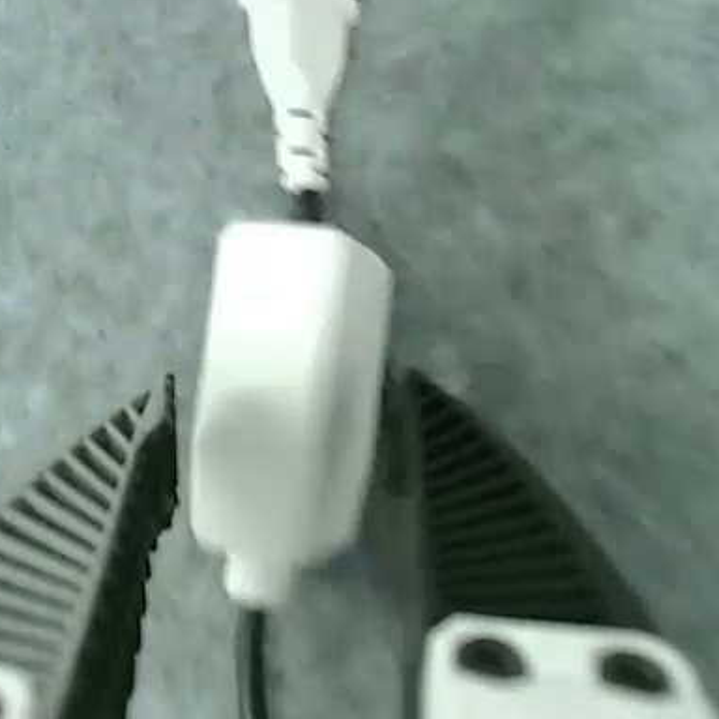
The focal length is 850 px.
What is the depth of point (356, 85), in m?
0.173
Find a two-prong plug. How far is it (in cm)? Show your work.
Location: (298, 17)
Edges: (255, 58), (347, 37)
Apparent span = √((347 - 255)² + (58 - 37)²) = 94 px
Actual span ≈ 1.9 cm
Depth = focal length · actual span / apparent span = 850 · 1.9 / 94 = 17.2 cm
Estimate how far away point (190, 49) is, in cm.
18.1
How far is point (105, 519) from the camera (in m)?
0.092
